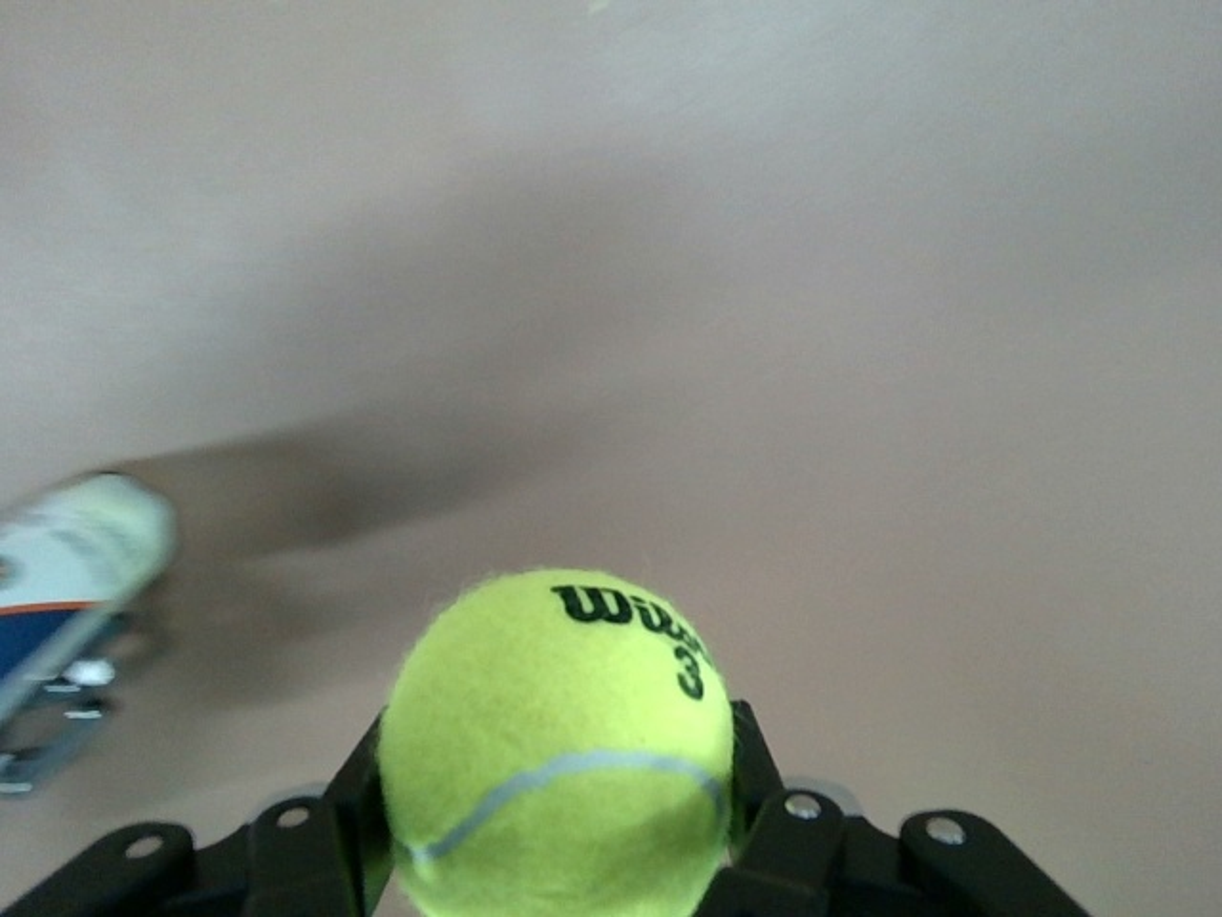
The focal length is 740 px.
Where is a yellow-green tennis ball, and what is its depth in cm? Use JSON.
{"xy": [558, 744], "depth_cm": 11.6}
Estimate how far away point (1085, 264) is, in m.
0.396
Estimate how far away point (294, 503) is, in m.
0.464
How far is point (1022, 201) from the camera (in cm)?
38.3
